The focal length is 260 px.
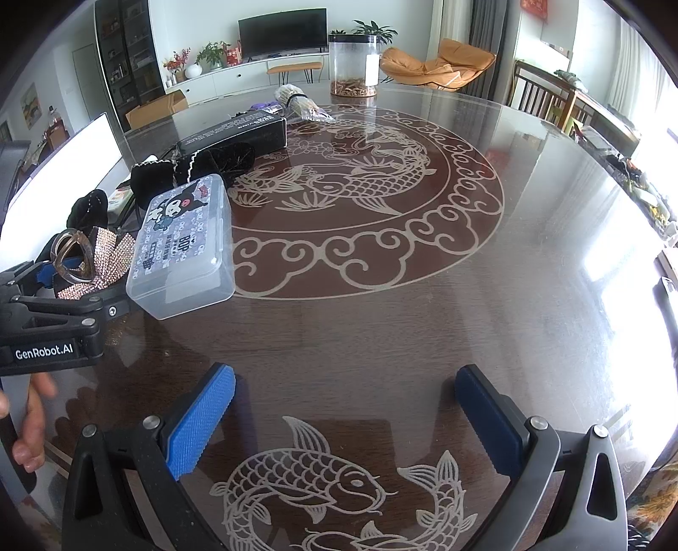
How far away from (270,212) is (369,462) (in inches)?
6.39

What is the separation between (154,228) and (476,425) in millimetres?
193

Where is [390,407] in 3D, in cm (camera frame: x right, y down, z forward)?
(2.1, 5.1, 10.5)

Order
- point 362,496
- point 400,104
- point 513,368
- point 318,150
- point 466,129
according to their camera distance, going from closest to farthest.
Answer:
point 362,496 → point 513,368 → point 318,150 → point 466,129 → point 400,104

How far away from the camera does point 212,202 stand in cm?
13.3

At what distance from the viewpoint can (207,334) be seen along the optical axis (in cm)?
12.3

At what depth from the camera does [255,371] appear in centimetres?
11.3

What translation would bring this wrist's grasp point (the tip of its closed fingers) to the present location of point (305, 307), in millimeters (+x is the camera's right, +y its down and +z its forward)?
(-20, -28, 3)

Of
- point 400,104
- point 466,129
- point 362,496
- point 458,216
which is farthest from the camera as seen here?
point 400,104

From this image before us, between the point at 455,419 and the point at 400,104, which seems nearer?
the point at 455,419

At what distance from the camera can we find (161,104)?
1.598 meters

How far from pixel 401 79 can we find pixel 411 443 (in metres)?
2.057

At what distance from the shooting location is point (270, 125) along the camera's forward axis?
19.9cm

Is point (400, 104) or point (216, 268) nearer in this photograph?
point (216, 268)

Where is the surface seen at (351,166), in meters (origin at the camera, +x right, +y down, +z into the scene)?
(0.007, -0.107, 0.206)

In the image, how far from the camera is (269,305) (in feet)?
0.435

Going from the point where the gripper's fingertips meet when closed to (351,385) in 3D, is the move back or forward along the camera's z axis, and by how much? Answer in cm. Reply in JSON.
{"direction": "back", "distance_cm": 1.9}

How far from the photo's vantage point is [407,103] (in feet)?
1.085

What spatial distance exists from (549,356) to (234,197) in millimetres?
245

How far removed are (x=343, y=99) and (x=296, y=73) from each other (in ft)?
7.832

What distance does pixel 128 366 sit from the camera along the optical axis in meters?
0.109

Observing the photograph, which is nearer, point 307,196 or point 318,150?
point 307,196

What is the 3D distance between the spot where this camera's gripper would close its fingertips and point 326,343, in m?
0.017

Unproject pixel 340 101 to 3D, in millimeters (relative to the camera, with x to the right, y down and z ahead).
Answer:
(-4, -291, 325)

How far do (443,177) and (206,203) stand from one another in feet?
0.614

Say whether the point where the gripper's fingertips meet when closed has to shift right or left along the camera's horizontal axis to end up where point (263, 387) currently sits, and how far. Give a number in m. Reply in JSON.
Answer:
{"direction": "left", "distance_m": 0.037}

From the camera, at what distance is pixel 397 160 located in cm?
21.4
